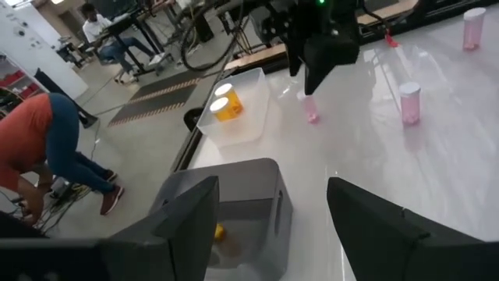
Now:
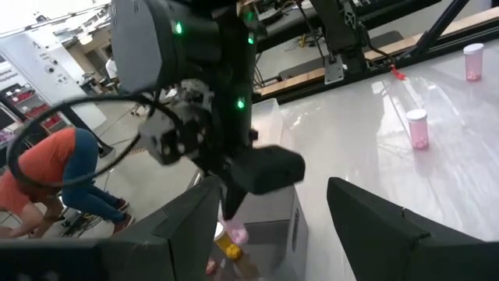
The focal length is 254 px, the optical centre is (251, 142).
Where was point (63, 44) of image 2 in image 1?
[32, 3]
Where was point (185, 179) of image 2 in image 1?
[174, 149]
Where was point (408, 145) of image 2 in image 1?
[398, 118]
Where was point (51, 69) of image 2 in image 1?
[22, 32]
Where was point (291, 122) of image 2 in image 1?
[280, 90]
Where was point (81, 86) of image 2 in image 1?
[57, 51]
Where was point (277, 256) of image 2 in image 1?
[260, 235]
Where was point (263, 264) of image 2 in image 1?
[247, 243]
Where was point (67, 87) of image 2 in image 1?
[42, 53]
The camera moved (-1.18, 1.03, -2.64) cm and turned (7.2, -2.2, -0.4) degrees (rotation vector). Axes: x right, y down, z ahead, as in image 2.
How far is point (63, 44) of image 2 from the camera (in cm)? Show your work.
Match in image 1: (32, 3)
Lens distortion: small
With the camera's turn undone = (32, 3) rotated by (-7.2, 2.2, 0.4) degrees = (61, 44)
Parallax in x = 61 − 63 = -2 px, too small to triangulate
Depth by eye ≈ 438.9 cm
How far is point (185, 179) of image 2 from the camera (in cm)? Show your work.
Match in image 1: (174, 149)
Lens distortion: small
With the camera's turn undone = (174, 149) rotated by (-7.2, 2.2, 0.4) degrees = (184, 180)
Parallax in x = 184 − 185 = -1 px, too small to triangulate
Depth by eye ≈ 236.6 cm
